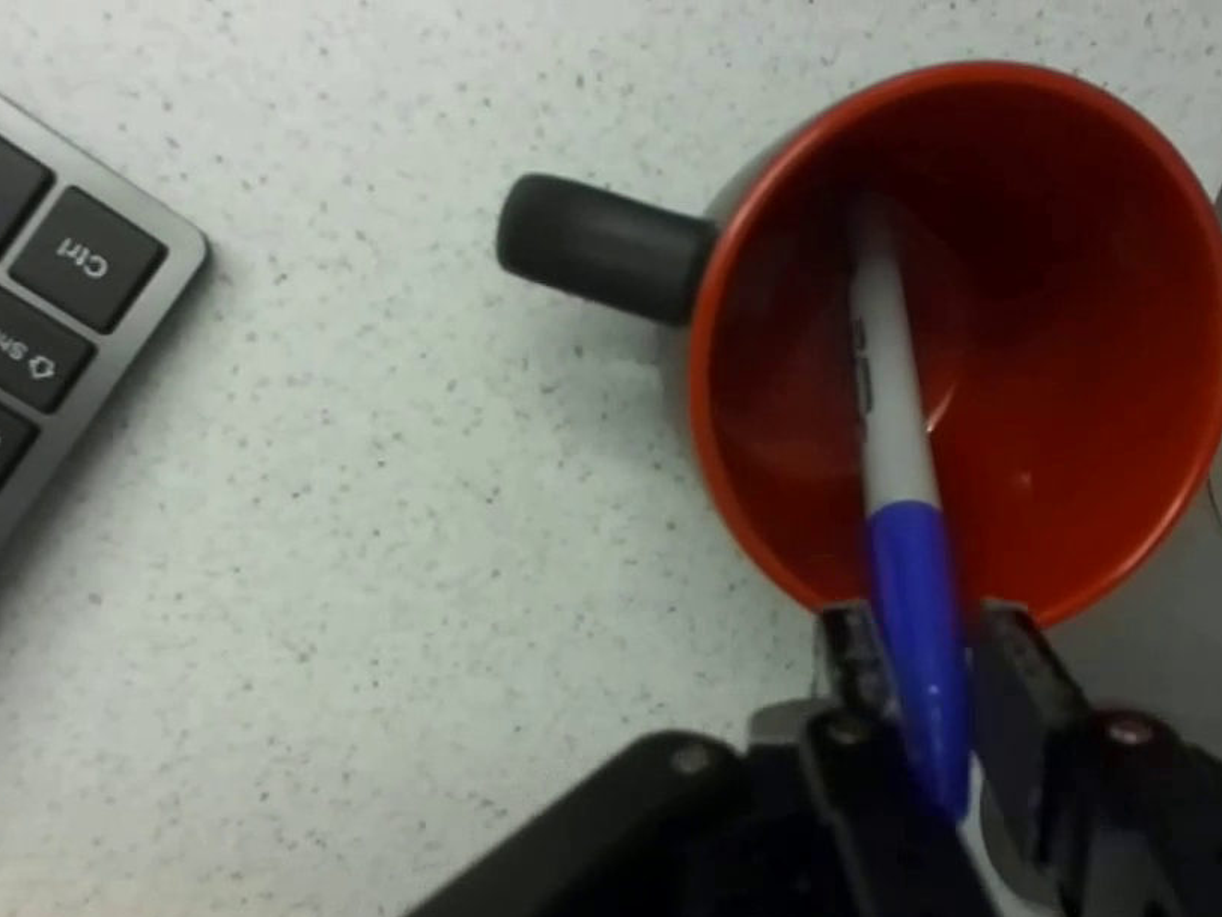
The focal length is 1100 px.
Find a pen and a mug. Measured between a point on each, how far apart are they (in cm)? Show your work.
Pen: pixel (896, 395), depth ~ 19.0 cm
Mug: pixel (1076, 300), depth ~ 20.7 cm
Offset across the image ~ 4.2 cm
Depth offset = 20.7 - 19.0 = 1.7 cm
Distance = sqrt(offset across the image**2 + depth offset**2) = sqrt(4.2**2 + 1.7**2) = 4.5 cm
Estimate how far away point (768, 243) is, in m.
0.231
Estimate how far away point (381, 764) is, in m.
0.254
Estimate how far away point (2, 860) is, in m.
0.242
